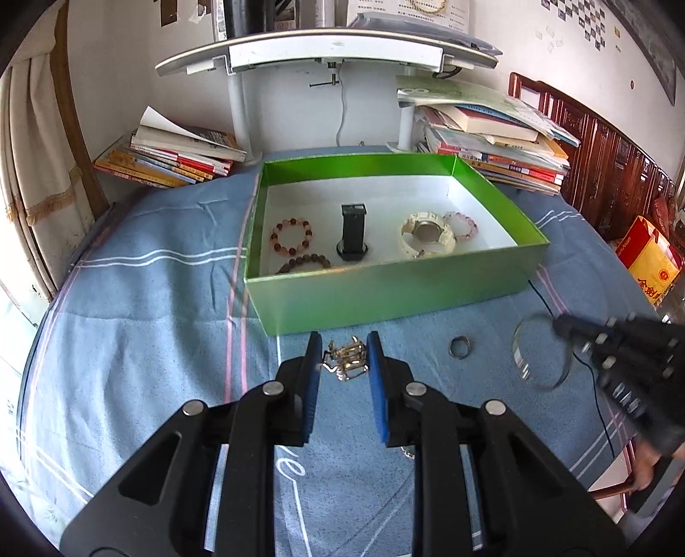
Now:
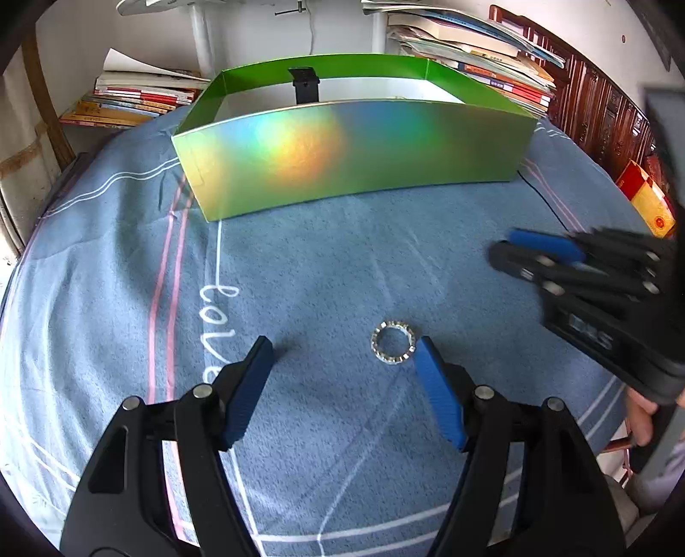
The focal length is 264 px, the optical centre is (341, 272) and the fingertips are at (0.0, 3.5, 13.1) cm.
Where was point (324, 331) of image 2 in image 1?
[367, 435]
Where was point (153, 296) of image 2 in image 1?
[224, 398]
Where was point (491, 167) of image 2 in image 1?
[504, 284]
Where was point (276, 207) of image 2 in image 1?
[326, 329]
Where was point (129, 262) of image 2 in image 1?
[193, 362]
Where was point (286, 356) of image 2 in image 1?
[340, 452]
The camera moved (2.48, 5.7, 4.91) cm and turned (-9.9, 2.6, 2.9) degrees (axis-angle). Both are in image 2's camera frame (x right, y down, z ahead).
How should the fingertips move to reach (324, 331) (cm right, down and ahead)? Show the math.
Match in image 1: (367, 435)
Lens distortion: too large to triangulate
Depth ≈ 13.2 cm
Right of the camera = (x - centre x) * depth / focal length = (324 - 341) * 13.2 / 264 = -0.8 cm
Down from the camera = (y - centre y) * depth / focal length = (331 - 272) * 13.2 / 264 = 2.9 cm
From the fingertips = (right, down, depth) - fingertips = (-0.8, 2.9, 13.2) - (0.0, 3.5, 13.1) = (-0.8, -0.6, 0.1) cm
Between the fingers? yes
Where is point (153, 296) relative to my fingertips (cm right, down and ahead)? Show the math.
Match in image 1: (224, 398)
Lens distortion: too large to triangulate
Depth ≈ 13.9 cm
Right of the camera ≈ -12.3 cm
Down from the camera ≈ 1.6 cm
From the fingertips = (right, down, depth) - fingertips = (-12.3, 1.6, 13.9) - (0.0, 3.5, 13.1) = (-12.3, -1.9, 0.8) cm
Between the fingers? no
